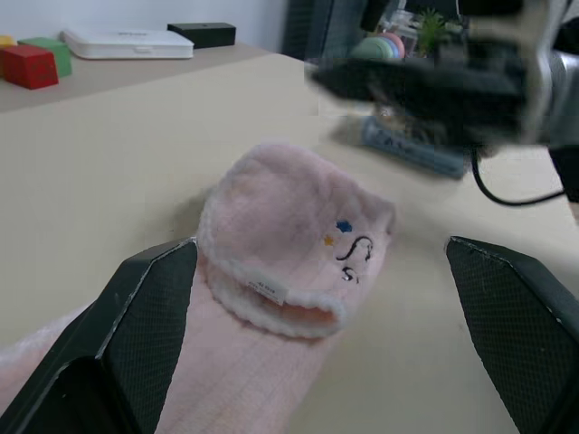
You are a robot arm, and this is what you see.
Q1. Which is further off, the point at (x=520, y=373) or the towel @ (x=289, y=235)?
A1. The towel @ (x=289, y=235)

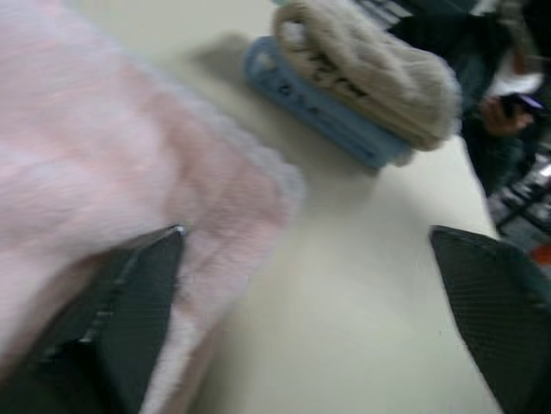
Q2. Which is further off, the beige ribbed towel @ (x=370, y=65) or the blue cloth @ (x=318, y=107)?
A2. The blue cloth

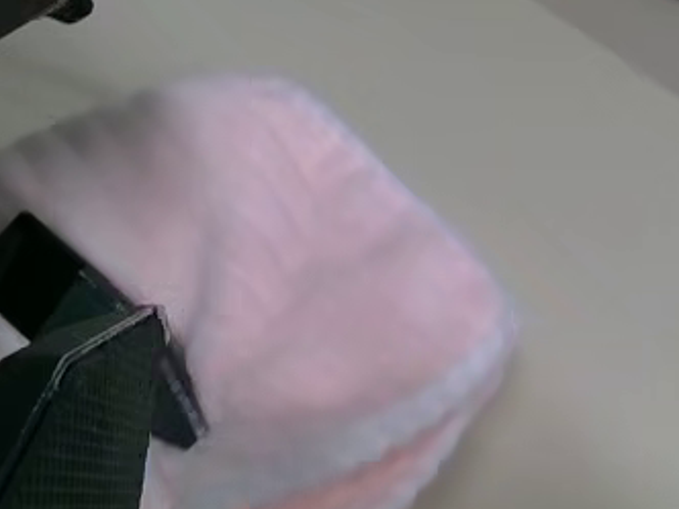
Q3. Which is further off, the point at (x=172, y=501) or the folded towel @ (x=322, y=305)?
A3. The folded towel @ (x=322, y=305)

